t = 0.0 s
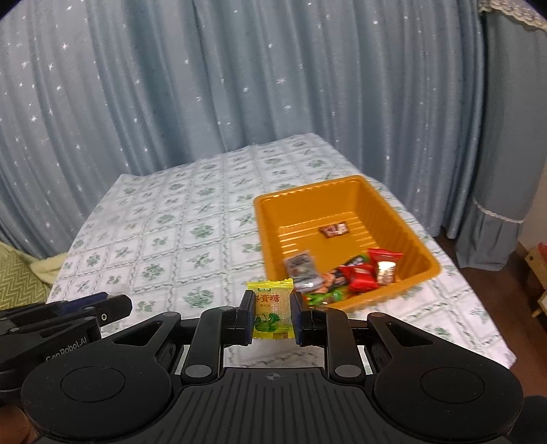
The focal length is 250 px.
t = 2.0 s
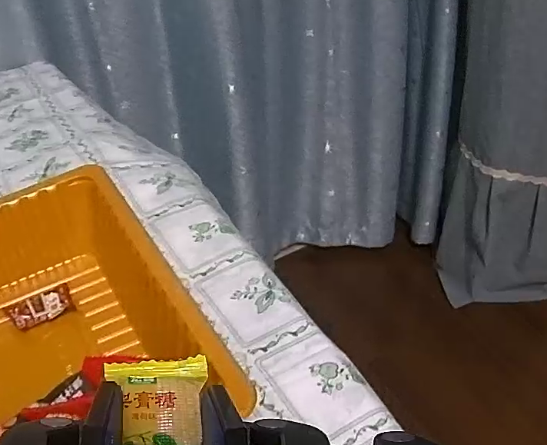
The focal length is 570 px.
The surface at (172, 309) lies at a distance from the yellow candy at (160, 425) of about 193 millimetres.
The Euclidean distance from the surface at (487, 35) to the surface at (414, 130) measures 370 millimetres.
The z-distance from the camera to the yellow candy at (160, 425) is 132 millimetres.
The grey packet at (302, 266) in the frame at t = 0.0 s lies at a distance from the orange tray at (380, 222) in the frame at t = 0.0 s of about 157 millimetres.
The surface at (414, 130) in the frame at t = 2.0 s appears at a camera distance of 1429 millimetres.
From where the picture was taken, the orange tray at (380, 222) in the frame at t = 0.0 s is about 403 millimetres away.
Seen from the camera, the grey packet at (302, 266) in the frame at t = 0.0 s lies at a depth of 366 millimetres.
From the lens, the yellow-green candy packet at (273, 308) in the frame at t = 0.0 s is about 138 millimetres away.
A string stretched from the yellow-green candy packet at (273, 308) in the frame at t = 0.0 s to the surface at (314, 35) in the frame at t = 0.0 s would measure 989 millimetres.
